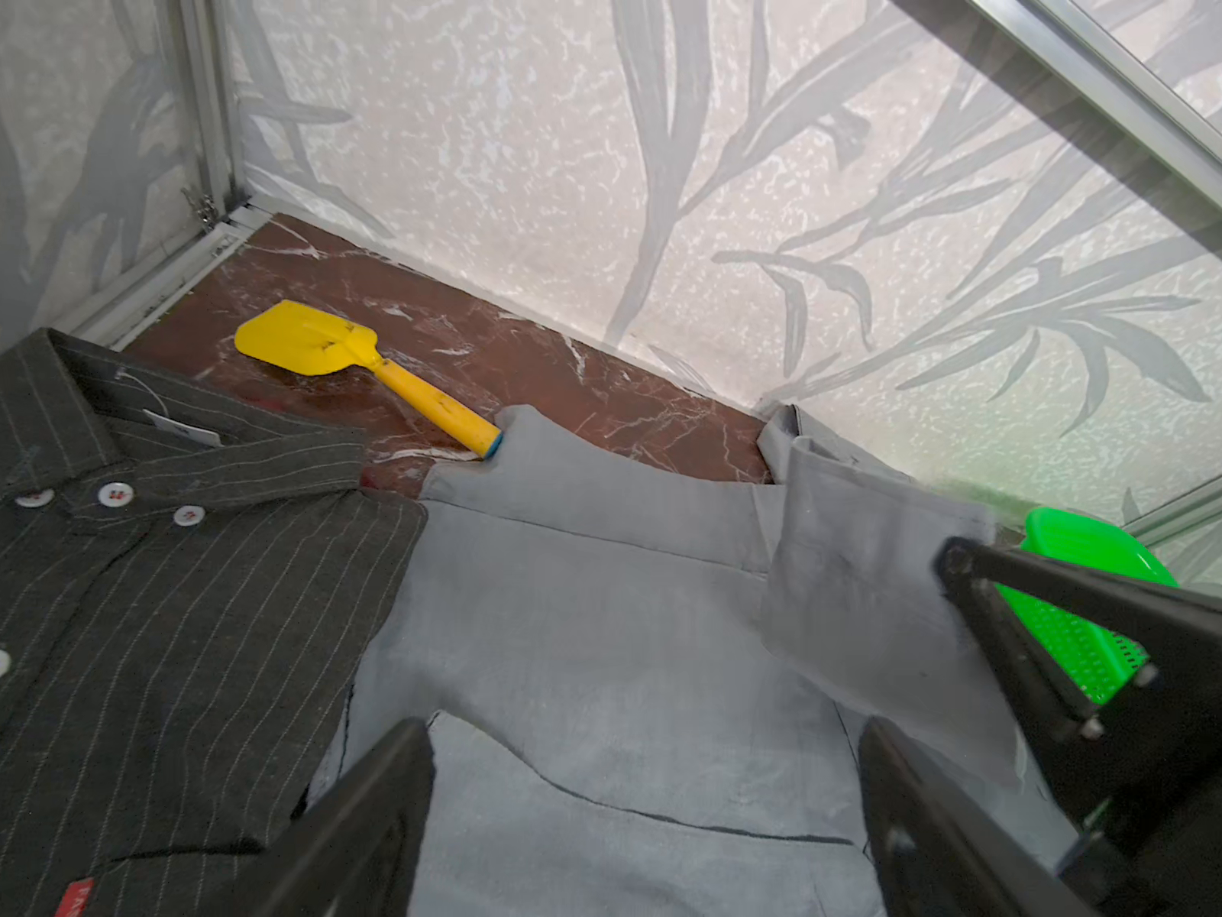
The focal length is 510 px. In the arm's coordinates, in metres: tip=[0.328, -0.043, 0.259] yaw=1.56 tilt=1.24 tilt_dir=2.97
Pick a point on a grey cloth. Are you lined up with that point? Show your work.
Grey cloth: at (525, 848)
Going straight down, the gripper lands at: (445, 882)
Error right in the picture ≈ 0.039 m
Error up in the picture ≈ 0.015 m
Picture right, in the arm's axes = (cos(yaw), sin(yaw)) = (cos(1.56), sin(1.56)) = (0.011, 1.000)
Picture up, in the arm's axes = (-sin(yaw), cos(yaw)) = (-1.000, 0.011)
Move = error right * picture right + error up * picture up = 0.039 * (0.011, 1.000) + 0.015 * (-1.000, 0.011) = (-0.015, 0.039) m
New position = tip + move = (0.328, -0.043) + (-0.015, 0.039) = (0.313, -0.004) m
Length of the move = sqrt((-0.015)^2 + 0.039^2) = 0.042 m
Lined up (within 0.02 m)? 0.042 >= 0.02, so no
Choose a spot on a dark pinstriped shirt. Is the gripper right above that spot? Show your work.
Dark pinstriped shirt: at (123, 766)
Going straight down, the gripper lands at: (445, 882)
Error right in the picture ≈ -0.132 m
Error up in the picture ≈ 0.028 m
Picture right, in the arm's axes = (cos(yaw), sin(yaw)) = (cos(1.56), sin(1.56)) = (0.011, 1.000)
Picture up, in the arm's axes = (-sin(yaw), cos(yaw)) = (-1.000, 0.011)
Move = error right * picture right + error up * picture up = -0.132 * (0.011, 1.000) + 0.028 * (-1.000, 0.011) = (-0.029, -0.132) m
New position = tip + move = (0.328, -0.043) + (-0.029, -0.132) = (0.299, -0.175) m
Length of the move = sqrt((-0.029)^2 + (-0.132)^2) = 0.135 m
Lined up (within 0.02 m)? 0.135 >= 0.02, so no
